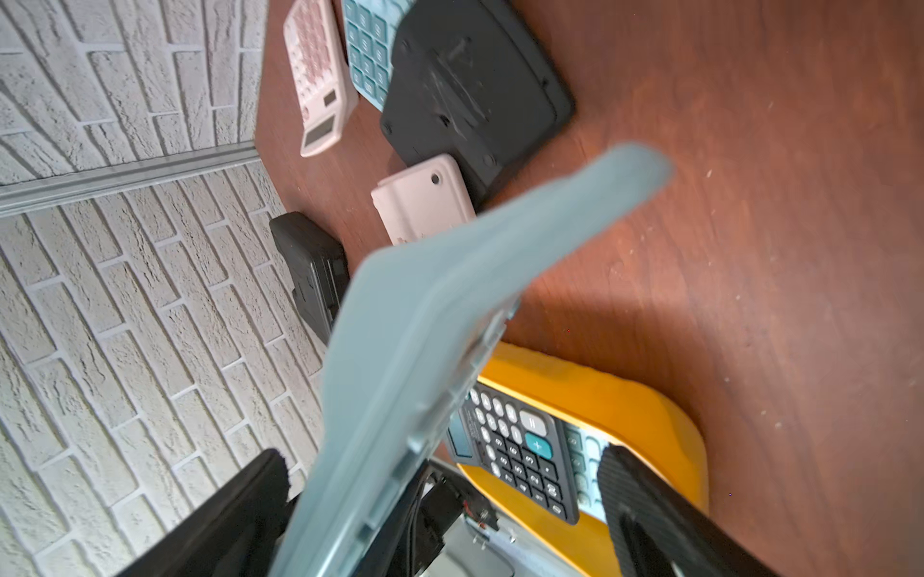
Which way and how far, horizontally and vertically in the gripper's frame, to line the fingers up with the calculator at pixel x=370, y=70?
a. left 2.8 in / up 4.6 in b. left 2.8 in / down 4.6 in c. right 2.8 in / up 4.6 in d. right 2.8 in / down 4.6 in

a

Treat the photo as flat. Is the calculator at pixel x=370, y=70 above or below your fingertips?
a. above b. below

a

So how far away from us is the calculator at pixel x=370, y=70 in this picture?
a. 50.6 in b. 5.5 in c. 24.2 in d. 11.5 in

d

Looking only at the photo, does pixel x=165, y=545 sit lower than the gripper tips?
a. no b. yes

b

